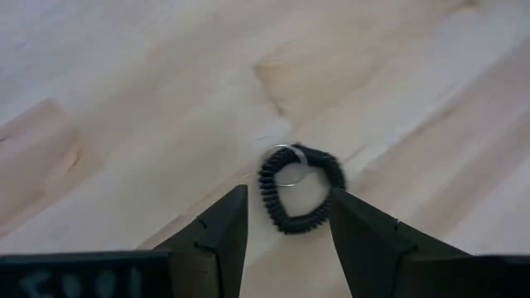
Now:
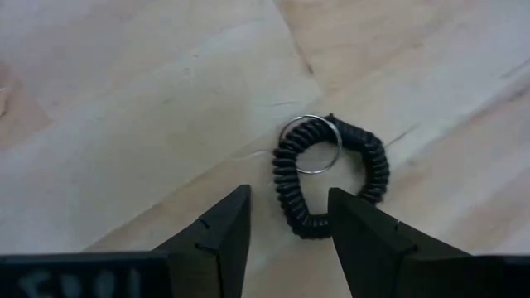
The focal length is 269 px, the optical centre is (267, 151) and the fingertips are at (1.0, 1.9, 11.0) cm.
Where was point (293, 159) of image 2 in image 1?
[272, 177]
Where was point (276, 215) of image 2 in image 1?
[264, 219]
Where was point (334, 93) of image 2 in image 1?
[300, 126]
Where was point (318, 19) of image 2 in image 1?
[284, 76]
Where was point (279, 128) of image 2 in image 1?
[261, 156]
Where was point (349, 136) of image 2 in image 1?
[312, 157]
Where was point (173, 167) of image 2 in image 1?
[188, 189]
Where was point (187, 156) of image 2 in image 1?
[197, 180]
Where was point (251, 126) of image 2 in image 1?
[241, 156]
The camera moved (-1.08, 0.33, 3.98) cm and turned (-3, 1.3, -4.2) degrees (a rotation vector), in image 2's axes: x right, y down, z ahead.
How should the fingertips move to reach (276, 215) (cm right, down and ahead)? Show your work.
In image 1: (264, 219)
Lens distortion: small
Without the rotation = (264, 219) rotated by (3, -1.3, 4.2) degrees = (254, 204)
Shift in x = 254 - 276 = -22 px
Pixels from centre = 254 - 267 = -13 px
Depth = (focal length · move right - pixels from centre · move ahead) / shift = (269 · (-1.08) - (-13) · 3.98) / (-22) = (-290.52 - (-51.74)) / (-22) = -238.78 / (-22) = 10.9 cm
Right of the camera = (x - centre x) · depth / focal length = (276 - 267) · 10.9 / 269 = 0.4 cm
Down from the camera = (y - centre y) · depth / focal length = (215 - 151) · 10.9 / 269 = 2.6 cm
From the fingertips = (right, down, depth) - fingertips = (0.4, 2.6, 10.9) - (1.0, 1.9, 11.0) = (-0.6, 0.7, -0.1) cm
Is that point where the fingertips would close? yes
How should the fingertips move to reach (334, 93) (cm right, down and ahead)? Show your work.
In image 1: (300, 126)
Lens distortion: small
Without the rotation = (300, 126) rotated by (3, -1.3, 4.2) degrees = (296, 114)
Shift in x = 296 - 334 = -38 px
Pixels from centre = 296 - 267 = 29 px
Depth = (focal length · move right - pixels from centre · move ahead) / shift = (269 · (-1.08) - 29 · 3.98) / (-38) = (-290.52 - 115.42) / (-38) = -405.94 / (-38) = 10.7 cm
Right of the camera = (x - centre x) · depth / focal length = (334 - 267) · 10.7 / 269 = 2.7 cm
Down from the camera = (y - centre y) · depth / focal length = (93 - 151) · 10.7 / 269 = -2.3 cm
From the fingertips = (right, down, depth) - fingertips = (2.7, -2.3, 10.7) - (1.0, 1.9, 11.0) = (1.7, -4.2, -0.3) cm
Is that point where the fingertips would close? no
